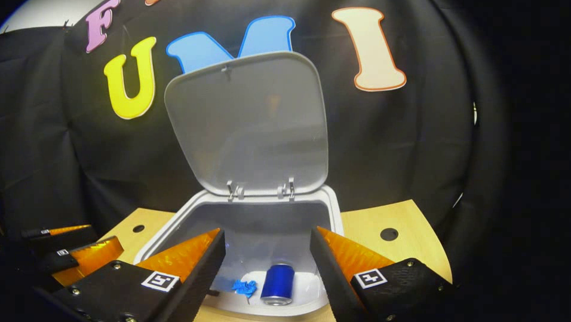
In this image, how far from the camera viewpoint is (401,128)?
57.4 centimetres

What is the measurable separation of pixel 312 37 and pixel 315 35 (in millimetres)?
15

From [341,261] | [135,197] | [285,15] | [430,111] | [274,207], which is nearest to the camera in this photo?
[341,261]

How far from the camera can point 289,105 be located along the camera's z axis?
231mm

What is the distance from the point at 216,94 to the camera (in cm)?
22.5

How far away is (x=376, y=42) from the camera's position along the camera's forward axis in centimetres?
44.3

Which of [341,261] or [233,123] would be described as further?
[233,123]

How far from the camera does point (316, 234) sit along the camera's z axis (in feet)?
0.483

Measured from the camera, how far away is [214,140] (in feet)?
0.869

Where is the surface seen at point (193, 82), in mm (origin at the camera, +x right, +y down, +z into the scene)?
(-120, -116, 214)

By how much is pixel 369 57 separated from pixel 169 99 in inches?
21.84

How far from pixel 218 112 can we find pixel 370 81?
486mm

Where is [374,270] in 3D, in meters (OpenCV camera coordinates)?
(0.049, 0.067, 0.079)

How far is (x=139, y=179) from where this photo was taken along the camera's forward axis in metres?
0.662

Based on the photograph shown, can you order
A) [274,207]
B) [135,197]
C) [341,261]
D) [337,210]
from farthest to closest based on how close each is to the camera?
[135,197]
[274,207]
[337,210]
[341,261]

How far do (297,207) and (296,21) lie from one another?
1.800 feet

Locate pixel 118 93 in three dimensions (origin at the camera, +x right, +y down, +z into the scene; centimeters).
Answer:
(-65.7, -29.3, 49.8)

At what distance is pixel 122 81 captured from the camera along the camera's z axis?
0.480m

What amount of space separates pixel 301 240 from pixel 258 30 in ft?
1.992

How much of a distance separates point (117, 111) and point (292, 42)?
2.378 feet

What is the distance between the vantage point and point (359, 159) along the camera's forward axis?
620 millimetres

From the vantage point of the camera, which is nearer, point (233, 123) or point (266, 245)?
point (233, 123)
